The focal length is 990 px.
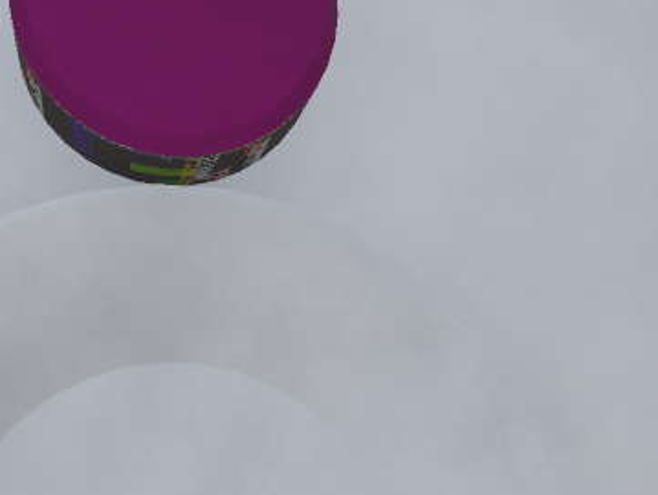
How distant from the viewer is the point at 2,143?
270mm

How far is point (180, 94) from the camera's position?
0.814ft

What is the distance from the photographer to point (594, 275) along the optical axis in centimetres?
30.3

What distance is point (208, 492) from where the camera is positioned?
258mm

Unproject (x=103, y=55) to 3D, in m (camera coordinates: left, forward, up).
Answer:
(0.056, 0.246, 0.047)

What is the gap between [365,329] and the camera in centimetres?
26.8

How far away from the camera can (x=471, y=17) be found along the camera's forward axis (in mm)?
313

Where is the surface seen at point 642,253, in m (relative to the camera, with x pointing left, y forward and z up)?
(-0.095, 0.309, -0.002)

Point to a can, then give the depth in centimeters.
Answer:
(171, 21), 25.2 centimeters

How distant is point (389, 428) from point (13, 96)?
139mm

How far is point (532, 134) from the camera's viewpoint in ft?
1.013

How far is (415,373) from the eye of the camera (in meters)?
0.268
